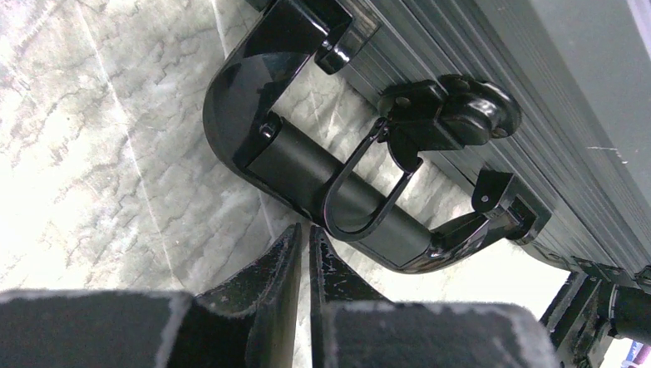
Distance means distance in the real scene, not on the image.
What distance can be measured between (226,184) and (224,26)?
5.9cm

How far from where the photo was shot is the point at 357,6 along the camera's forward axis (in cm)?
10.1

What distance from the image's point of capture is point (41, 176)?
107 mm

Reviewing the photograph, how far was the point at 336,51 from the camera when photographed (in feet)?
0.341

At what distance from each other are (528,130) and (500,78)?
0.084ft

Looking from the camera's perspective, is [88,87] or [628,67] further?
[88,87]

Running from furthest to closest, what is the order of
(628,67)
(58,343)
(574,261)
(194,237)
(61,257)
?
(574,261)
(194,237)
(61,257)
(628,67)
(58,343)

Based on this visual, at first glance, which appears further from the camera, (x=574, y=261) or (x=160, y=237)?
(x=574, y=261)

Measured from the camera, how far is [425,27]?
100mm

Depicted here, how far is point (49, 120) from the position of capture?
0.353 feet

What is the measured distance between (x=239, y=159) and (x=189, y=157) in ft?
0.066

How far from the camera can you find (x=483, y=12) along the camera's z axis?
8.6 centimetres

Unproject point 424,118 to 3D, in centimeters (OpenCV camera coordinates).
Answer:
(3.4, -2.2, 12.3)

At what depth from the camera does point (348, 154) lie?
16.5 cm

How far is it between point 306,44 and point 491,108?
0.060 m

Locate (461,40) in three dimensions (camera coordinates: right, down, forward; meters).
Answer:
(0.037, -0.039, 0.098)

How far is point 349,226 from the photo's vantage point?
0.143m

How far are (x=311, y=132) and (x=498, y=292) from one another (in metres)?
0.172

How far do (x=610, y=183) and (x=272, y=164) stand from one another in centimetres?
11.5

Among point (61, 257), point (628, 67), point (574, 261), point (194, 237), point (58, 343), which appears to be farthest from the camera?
point (574, 261)

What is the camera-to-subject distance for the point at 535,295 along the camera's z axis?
10.21 inches

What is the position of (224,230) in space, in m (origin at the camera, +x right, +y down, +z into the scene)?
(-0.039, 0.018, 0.138)

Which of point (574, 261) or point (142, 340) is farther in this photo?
point (574, 261)
